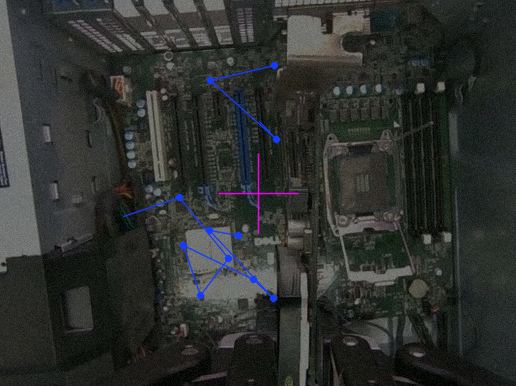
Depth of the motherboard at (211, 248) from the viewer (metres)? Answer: 0.379
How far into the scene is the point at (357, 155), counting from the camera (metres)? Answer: 0.373
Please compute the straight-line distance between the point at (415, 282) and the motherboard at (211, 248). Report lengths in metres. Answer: 0.212
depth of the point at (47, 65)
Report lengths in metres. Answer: 0.266
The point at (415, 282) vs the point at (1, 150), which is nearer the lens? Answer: point at (1, 150)
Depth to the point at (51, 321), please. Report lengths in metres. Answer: 0.243
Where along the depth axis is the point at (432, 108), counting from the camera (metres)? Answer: 0.368
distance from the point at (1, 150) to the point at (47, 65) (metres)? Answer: 0.069
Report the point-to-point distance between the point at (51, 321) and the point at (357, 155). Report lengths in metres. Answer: 0.288
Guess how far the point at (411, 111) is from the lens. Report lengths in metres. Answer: 0.369
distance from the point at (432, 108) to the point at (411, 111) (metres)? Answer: 0.020
